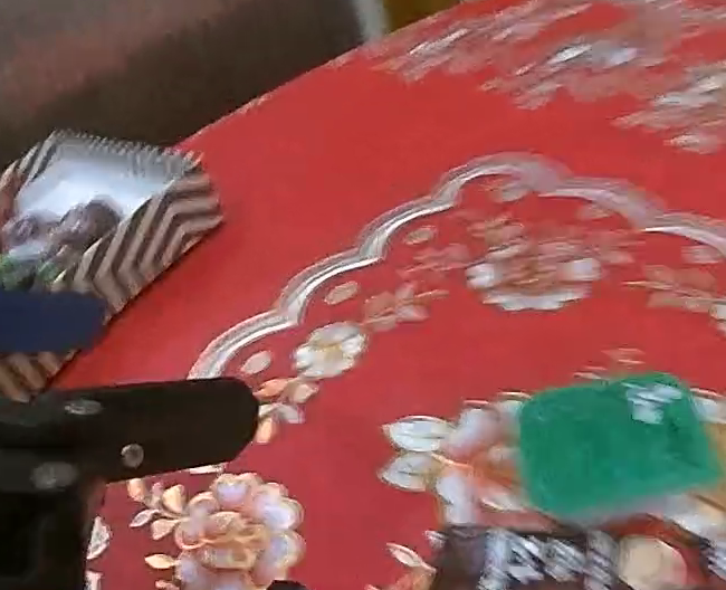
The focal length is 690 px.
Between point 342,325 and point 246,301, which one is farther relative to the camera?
point 246,301

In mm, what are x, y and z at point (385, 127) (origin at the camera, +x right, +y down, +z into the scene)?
(10, -97, 392)

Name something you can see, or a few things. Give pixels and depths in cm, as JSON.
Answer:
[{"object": "dark sachet", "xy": [704, 573], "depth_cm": 14.1}, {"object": "green packet", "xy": [617, 441], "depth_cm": 17.1}]

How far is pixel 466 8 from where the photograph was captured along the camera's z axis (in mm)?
545

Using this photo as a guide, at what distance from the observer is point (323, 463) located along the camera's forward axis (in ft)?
0.713

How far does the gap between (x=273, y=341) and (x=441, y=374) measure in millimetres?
75

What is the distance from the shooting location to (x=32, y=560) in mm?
91

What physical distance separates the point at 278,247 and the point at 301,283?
0.035 m

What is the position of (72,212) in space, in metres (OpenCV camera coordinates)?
(-0.148, -0.045, 0.324)

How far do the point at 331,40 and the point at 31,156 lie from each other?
39.8 cm

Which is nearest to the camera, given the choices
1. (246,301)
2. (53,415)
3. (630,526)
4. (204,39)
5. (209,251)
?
(53,415)

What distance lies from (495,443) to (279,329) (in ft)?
0.357

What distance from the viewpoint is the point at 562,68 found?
0.401 meters

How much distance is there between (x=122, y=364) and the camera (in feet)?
0.959

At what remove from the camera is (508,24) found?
491 millimetres

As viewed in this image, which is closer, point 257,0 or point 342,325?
point 342,325

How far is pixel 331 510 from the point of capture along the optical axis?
202 millimetres

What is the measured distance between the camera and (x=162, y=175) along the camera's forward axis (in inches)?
14.43
